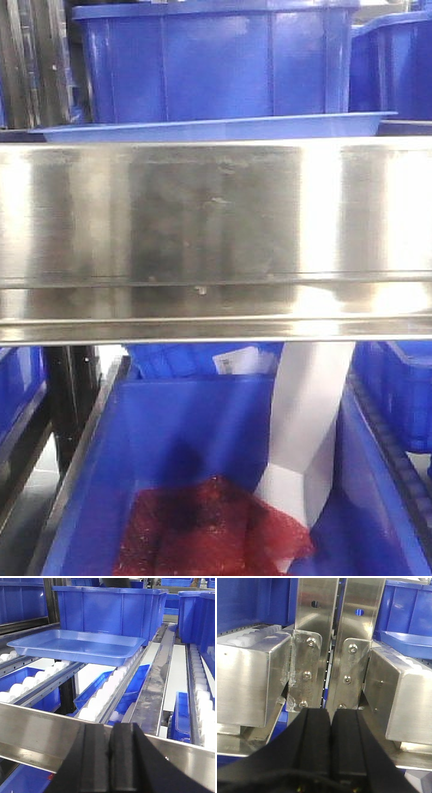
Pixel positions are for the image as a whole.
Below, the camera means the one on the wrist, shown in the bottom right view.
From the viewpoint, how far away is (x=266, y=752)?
0.254ft

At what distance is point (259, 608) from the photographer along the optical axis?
0.570 meters

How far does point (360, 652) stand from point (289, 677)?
4.20 inches

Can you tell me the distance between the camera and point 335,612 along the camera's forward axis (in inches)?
11.97

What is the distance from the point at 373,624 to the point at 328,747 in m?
0.251

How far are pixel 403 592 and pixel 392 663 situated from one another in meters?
0.539

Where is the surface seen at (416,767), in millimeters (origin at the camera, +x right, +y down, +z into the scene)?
(98, 86, 251)

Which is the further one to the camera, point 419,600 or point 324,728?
point 419,600

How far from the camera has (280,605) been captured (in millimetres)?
625

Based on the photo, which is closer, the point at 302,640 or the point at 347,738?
the point at 347,738

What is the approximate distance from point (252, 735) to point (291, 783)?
19.5 cm

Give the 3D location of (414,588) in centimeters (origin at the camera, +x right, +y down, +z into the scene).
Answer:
(25.9, -28.1, 66.4)

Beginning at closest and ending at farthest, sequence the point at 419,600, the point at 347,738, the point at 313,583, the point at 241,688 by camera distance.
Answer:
the point at 347,738 < the point at 241,688 < the point at 313,583 < the point at 419,600

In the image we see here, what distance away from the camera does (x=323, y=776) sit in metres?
0.072

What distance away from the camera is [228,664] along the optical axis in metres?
0.194

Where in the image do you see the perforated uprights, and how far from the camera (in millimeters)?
(339, 625), 312 millimeters

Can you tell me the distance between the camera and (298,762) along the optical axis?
75 millimetres

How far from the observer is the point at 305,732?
9.3 centimetres
